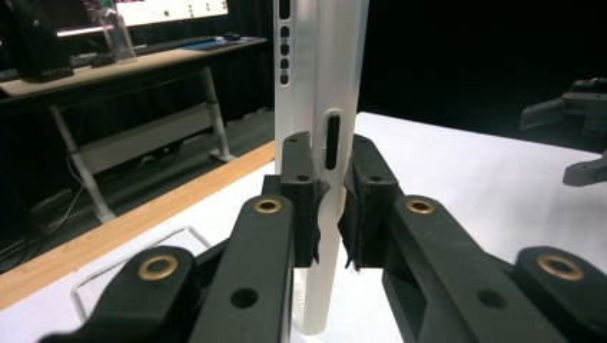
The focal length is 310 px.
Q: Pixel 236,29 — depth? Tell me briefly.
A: Roughly 214.9 centimeters from the viewpoint.
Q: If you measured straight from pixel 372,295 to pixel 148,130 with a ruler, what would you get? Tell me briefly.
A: They're about 167.9 centimeters apart.
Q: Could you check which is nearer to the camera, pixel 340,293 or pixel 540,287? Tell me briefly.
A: Pixel 540,287 sits closer.
